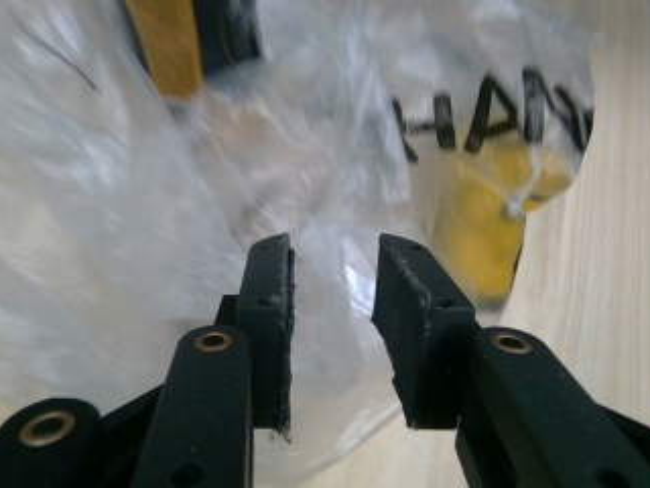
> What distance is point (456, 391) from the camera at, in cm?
Depth: 8.1 cm.
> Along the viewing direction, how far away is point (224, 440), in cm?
Somewhere near 5.1 cm.
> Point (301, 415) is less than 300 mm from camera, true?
Yes.
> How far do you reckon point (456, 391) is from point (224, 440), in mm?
They're about 46 mm apart.
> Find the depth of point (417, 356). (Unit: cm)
8.0 cm from the camera.
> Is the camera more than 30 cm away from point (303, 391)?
No.
